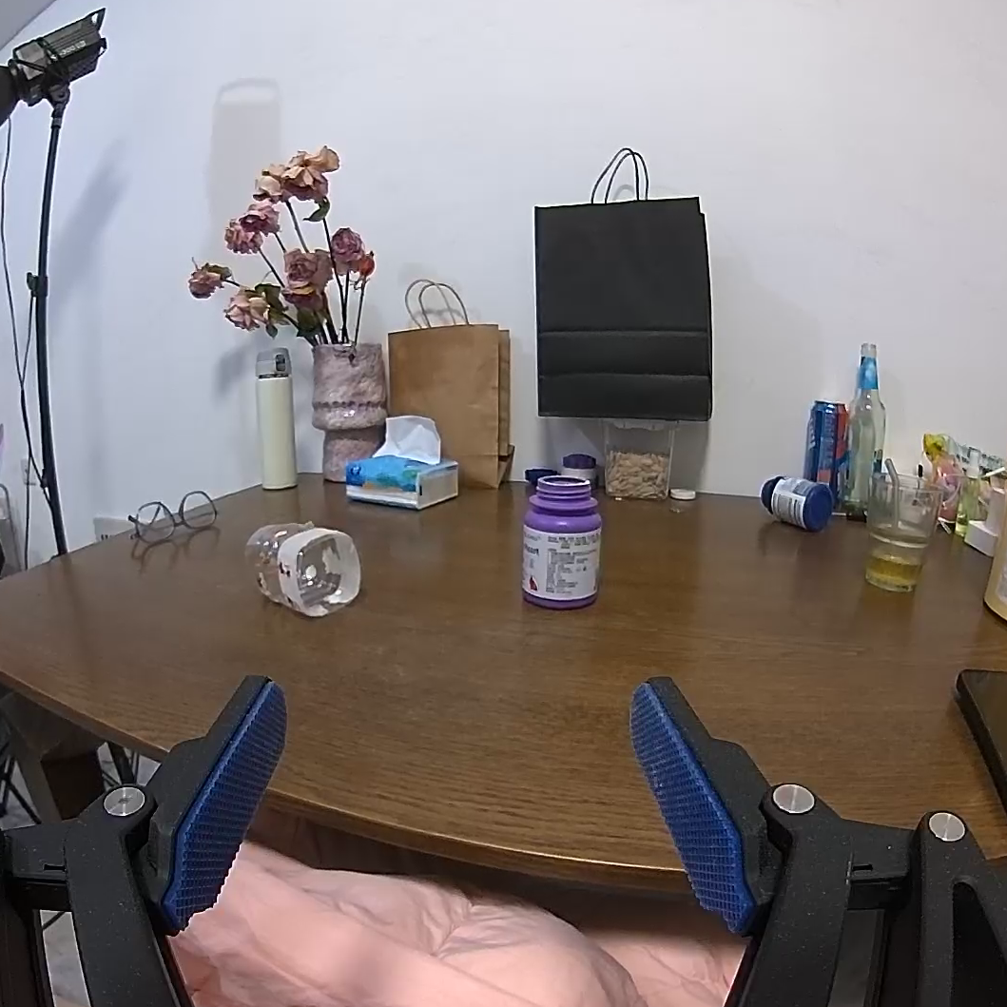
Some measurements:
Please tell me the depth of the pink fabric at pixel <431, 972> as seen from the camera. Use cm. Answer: 18.2 cm
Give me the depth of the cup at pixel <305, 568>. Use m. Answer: 0.433 m
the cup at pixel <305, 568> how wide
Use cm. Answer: 9.0 cm
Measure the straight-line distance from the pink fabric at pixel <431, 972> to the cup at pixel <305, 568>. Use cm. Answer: 30.9 cm
